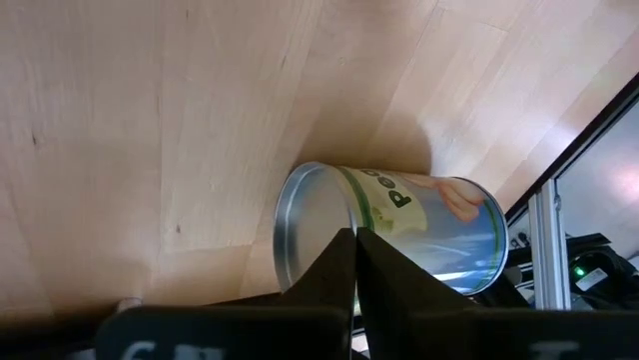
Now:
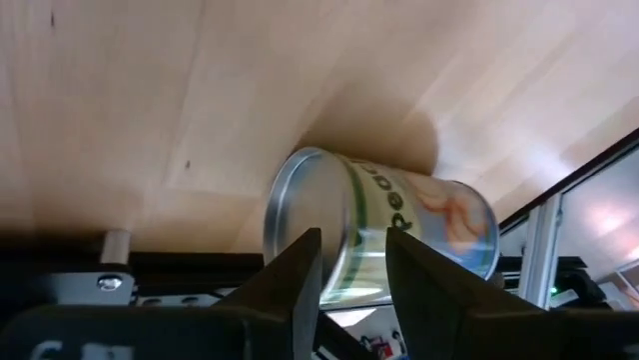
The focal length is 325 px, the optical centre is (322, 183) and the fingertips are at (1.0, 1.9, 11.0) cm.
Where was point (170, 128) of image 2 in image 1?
[153, 198]
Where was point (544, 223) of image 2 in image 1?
[544, 210]
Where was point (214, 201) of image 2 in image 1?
[211, 255]
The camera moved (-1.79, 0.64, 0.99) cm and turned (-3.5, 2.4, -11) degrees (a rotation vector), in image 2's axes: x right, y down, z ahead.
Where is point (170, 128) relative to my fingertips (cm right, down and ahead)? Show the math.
Match in image 1: (153, 198)
Lens distortion: small
With the camera's turn undone = (153, 198) rotated by (3.5, -2.4, 11) degrees = (137, 144)
Parallax in x = 137 - 170 = -33 px
Pixels from centre = 137 - 322 = -185 px
Depth = (focal length × move right - pixels from centre × move ahead) / parallax = (325 × (-1.79) - (-185) × 0.99) / (-33) = (-581.75 - (-183.15)) / (-33) = -398.6 / (-33) = 12.1 cm
Right of the camera = (x - centre x) × depth / focal length = (170 - 322) × 12.1 / 325 = -5.7 cm
Down from the camera = (y - centre y) × depth / focal length = (128 - 183) × 12.1 / 325 = -2.0 cm
From the fingertips = (right, down, depth) - fingertips = (-5.7, -2.0, 12.1) - (1.0, 1.9, 11.0) = (-6.7, -3.9, 1.1) cm
Between the fingers? no
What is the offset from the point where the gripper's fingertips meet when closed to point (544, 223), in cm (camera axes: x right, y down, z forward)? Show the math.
Match in image 1: (544, 210)
Lens distortion: small
With the camera's turn undone = (544, 210) rotated by (3.5, -2.4, 11) degrees = (516, 229)
Parallax in x = 516 - 544 = -28 px
Pixels from centre = 516 - 322 = 194 px
Depth = (focal length × move right - pixels from centre × move ahead) / parallax = (325 × (-1.79) - 194 × 0.99) / (-28) = (-581.75 - 192.06) / (-28) = -773.81 / (-28) = 27.6 cm
Right of the camera ≈ 19.2 cm
Down from the camera ≈ 3.4 cm
From the fingertips = (right, down, depth) - fingertips = (19.2, 3.4, 27.6) - (1.0, 1.9, 11.0) = (18.2, 1.5, 16.6) cm
Between the fingers? no
